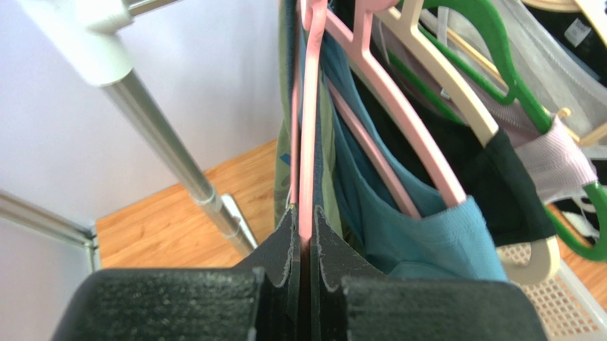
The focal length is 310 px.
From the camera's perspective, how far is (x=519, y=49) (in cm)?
29.5

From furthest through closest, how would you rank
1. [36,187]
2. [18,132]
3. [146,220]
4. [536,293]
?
[146,220] → [36,187] → [536,293] → [18,132]

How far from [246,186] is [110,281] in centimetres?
69.2

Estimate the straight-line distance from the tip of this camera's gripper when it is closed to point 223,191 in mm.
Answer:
596

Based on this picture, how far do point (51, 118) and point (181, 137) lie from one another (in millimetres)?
210

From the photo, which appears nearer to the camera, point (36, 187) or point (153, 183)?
point (36, 187)

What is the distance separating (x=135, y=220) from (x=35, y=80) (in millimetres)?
358

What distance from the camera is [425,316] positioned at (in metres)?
0.03

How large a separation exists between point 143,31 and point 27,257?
46.3cm

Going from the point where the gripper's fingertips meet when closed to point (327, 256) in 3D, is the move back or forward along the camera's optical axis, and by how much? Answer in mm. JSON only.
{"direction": "back", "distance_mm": 65}

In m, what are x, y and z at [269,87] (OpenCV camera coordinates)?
(-0.080, -0.177, 0.637)

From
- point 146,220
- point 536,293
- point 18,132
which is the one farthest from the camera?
point 146,220

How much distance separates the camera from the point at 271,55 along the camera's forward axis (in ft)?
1.89

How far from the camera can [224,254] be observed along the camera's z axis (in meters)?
0.64

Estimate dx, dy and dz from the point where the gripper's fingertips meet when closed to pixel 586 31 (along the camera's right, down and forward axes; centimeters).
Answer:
(24.5, -14.4, 11.9)

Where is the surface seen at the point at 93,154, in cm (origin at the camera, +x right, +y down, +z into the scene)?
(-39.7, -3.5, 56.4)

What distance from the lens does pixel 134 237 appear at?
674mm

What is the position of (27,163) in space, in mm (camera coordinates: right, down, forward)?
(-476, -17, 517)

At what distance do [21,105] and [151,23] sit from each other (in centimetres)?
22.4

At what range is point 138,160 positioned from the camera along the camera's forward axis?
627 millimetres

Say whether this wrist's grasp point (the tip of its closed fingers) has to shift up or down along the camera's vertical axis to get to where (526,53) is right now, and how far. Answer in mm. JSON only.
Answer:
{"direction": "up", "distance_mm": 134}

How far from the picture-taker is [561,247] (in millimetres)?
585

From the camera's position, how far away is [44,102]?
1.489ft

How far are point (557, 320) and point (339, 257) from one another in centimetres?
60.3

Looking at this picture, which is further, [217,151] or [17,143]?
[217,151]

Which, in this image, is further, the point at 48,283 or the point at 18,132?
the point at 48,283

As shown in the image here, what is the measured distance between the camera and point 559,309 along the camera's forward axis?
48.6 centimetres
